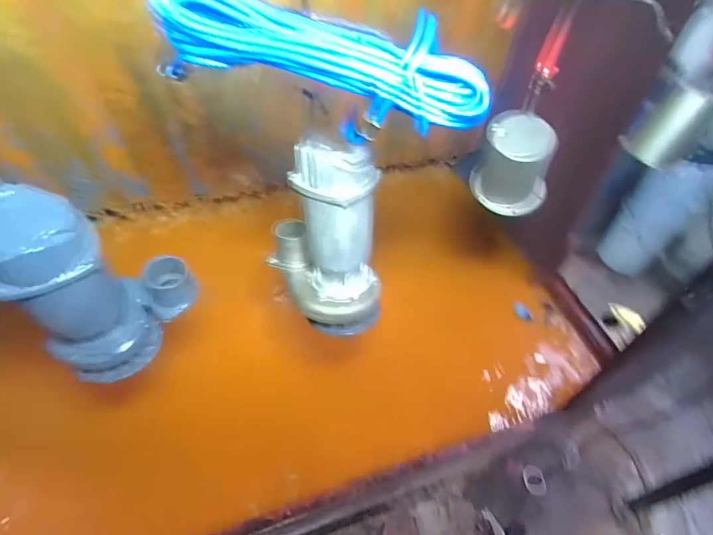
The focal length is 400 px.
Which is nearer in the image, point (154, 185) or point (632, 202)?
point (154, 185)

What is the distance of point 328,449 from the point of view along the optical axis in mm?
1180

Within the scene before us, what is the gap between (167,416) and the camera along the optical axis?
1.151 metres

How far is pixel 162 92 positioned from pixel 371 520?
1.522 metres

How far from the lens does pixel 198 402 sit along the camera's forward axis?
1.173m

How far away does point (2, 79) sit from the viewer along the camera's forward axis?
104.1cm

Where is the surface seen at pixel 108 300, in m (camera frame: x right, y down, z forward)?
(-0.413, 0.055, 0.696)

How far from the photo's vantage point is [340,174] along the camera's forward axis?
0.626 meters

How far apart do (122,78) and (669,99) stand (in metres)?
1.362

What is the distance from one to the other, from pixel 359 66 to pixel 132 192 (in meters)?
1.307

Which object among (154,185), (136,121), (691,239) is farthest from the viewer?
(691,239)

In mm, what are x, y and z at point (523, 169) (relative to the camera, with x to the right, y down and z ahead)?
(341, -198, 792)

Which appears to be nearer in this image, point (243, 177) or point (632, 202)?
point (243, 177)

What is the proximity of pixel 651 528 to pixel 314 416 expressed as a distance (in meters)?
1.442

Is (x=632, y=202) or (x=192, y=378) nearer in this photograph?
(x=192, y=378)

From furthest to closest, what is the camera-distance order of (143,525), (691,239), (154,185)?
(691,239) > (154,185) > (143,525)

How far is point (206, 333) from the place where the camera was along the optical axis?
1217 mm

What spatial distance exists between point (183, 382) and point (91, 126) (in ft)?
2.555

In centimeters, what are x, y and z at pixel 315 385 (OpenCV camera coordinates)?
(-12.3, 35.8, 122.4)

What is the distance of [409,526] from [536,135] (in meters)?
1.360

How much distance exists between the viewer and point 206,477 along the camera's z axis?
3.708 ft

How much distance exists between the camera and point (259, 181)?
5.327 feet

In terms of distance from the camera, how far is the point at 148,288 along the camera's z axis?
2.466ft
